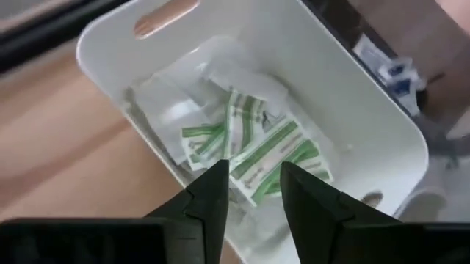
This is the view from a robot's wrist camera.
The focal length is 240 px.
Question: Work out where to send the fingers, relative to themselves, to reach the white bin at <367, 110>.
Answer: right by 0.084 m; up by 0.013 m; forward by 0.070 m

